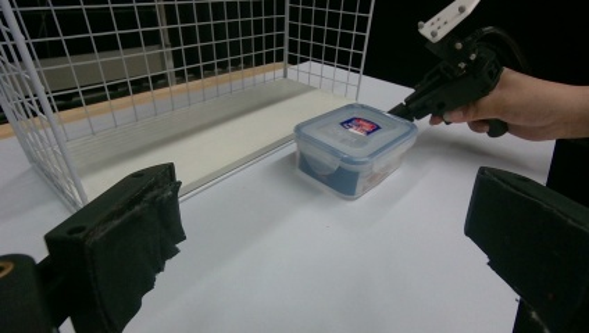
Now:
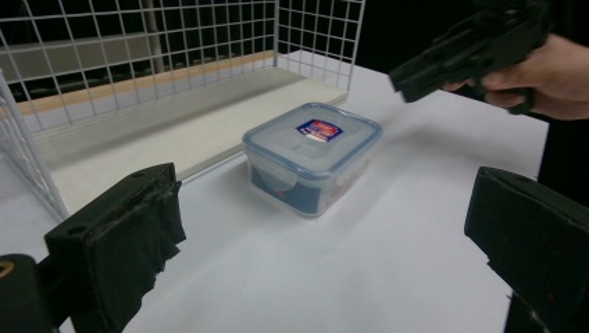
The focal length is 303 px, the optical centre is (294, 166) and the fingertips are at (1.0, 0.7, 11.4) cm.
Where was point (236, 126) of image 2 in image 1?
[251, 135]
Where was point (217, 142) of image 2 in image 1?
[232, 149]
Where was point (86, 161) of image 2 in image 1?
[109, 170]
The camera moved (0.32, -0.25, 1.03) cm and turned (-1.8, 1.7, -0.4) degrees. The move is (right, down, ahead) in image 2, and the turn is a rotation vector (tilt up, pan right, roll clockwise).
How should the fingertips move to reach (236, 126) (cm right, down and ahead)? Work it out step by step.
Match in image 1: (251, 135)
Lens distortion: small
Corrected for the turn = (251, 135) rotated by (1.8, -1.7, 0.4) degrees = (242, 125)
Disparity in x = 242 - 236 = 6 px, too small to triangulate
Estimated depth ≈ 35.2 cm
Right of the camera = (x - centre x) × depth / focal length = (236 - 294) × 35.2 / 303 = -6.7 cm
Down from the camera = (y - centre y) × depth / focal length = (126 - 166) × 35.2 / 303 = -4.6 cm
Offset = (right, down, depth) - fingertips = (-6.7, -4.6, 35.2) - (1.0, 0.7, 11.4) = (-7.7, -5.3, 23.8) cm
Would the fingertips close on that exact spot? no
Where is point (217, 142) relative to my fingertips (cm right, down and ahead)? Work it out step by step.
Match in image 1: (232, 149)
Lens distortion: small
Corrected for the turn = (232, 149) rotated by (1.8, -1.7, 0.4) degrees = (223, 139)
Disparity in x = 223 - 217 = 6 px, too small to triangulate
Estimated depth ≈ 32.2 cm
Right of the camera = (x - centre x) × depth / focal length = (217 - 294) × 32.2 / 303 = -8.2 cm
Down from the camera = (y - centre y) × depth / focal length = (142 - 166) × 32.2 / 303 = -2.6 cm
Offset = (right, down, depth) - fingertips = (-8.2, -2.6, 32.2) - (1.0, 0.7, 11.4) = (-9.2, -3.3, 20.8) cm
Would the fingertips close on that exact spot? no
